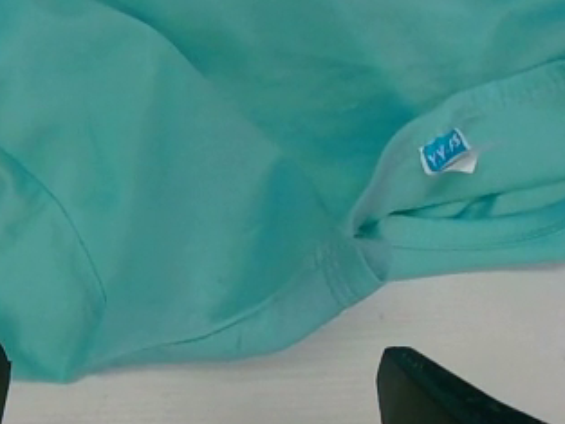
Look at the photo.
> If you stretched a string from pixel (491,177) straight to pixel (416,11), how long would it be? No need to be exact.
about 79 mm
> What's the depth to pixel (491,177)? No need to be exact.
about 322 mm
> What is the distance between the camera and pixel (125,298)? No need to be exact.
about 286 mm
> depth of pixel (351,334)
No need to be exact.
about 329 mm
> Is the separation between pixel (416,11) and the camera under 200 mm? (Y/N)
N
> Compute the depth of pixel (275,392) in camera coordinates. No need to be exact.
about 321 mm
